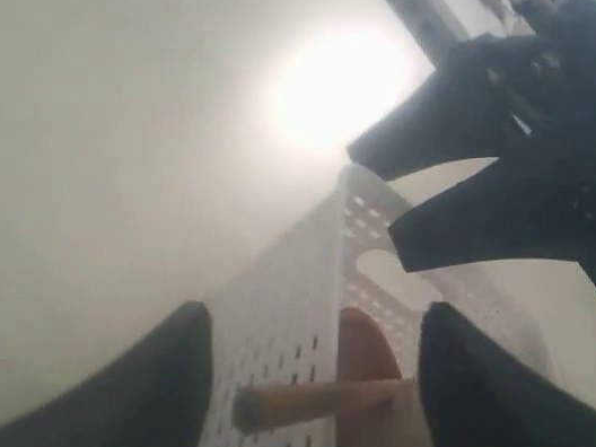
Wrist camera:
Question: How far is the basket at <290, 330> from me, looking through this camera?
1: 79 mm
2: 156 mm
3: 612 mm
4: 309 mm
Answer: 2

Question: The point at <194, 122> — depth?
1: 183 mm
2: 323 mm
Answer: 2

Question: Let me know the depth of the point at <104, 424>.
1: 37 mm
2: 70 mm
Answer: 2

